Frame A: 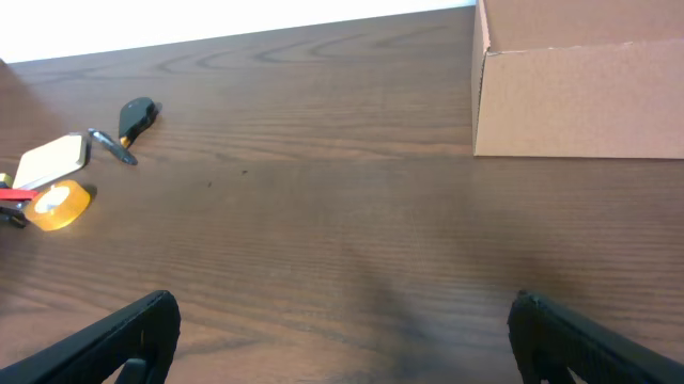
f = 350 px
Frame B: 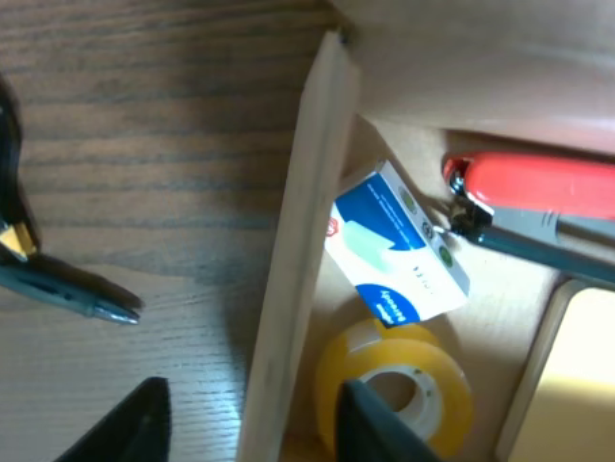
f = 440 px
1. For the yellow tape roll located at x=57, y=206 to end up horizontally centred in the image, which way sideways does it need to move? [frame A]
right
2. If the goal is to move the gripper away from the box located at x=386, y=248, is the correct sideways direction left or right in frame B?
left
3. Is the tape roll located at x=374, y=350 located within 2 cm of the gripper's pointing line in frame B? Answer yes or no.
no
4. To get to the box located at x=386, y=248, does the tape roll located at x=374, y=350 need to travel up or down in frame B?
up
